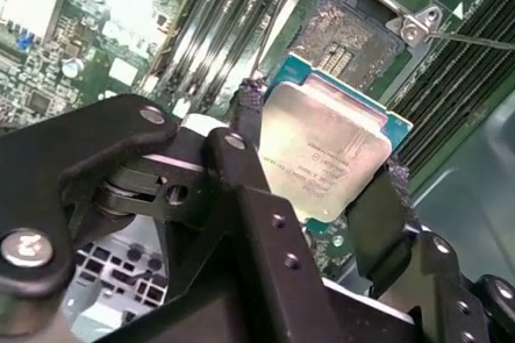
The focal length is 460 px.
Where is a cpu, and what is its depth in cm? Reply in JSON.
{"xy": [323, 143], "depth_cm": 14.3}
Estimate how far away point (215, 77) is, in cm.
25.3
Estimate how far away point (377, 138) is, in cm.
14.2
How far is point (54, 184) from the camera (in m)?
0.073
